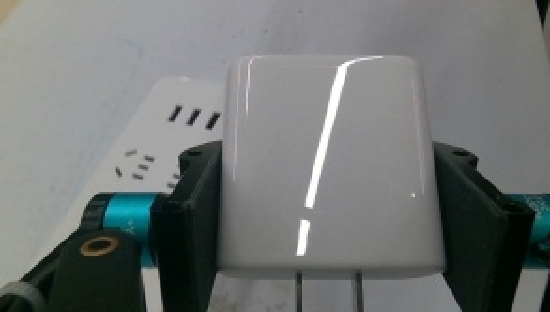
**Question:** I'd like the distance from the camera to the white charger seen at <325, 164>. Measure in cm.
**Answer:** Depth: 9.3 centimetres.

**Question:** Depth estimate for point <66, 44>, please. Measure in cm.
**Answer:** Looks like 39.1 centimetres.

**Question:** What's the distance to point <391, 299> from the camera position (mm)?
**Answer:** Its depth is about 191 millimetres.

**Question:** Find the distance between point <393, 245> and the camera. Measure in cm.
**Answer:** 8.7 centimetres or so.

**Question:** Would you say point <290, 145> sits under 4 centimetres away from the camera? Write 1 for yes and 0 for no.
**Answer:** 0

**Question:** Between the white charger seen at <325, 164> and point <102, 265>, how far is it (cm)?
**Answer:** 5.1 centimetres or so.

